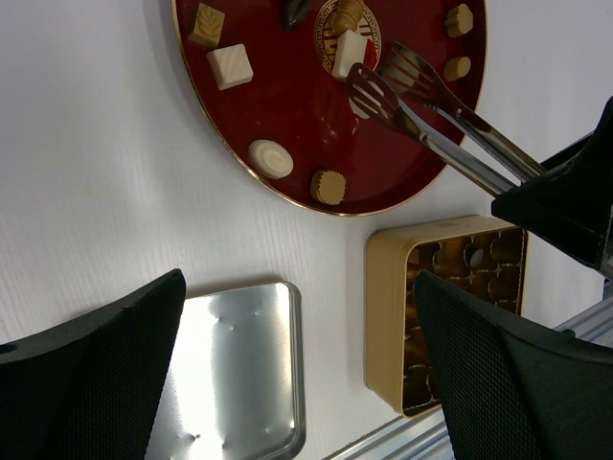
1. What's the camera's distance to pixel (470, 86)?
Looks like 38 centimetres.
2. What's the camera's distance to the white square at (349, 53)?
Looks like 31 centimetres.
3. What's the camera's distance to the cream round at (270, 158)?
Looks like 29 centimetres.
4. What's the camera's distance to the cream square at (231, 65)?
Looks like 27 centimetres.
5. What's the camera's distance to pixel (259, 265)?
Looks like 32 centimetres.
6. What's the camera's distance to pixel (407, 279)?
Looks like 35 centimetres.
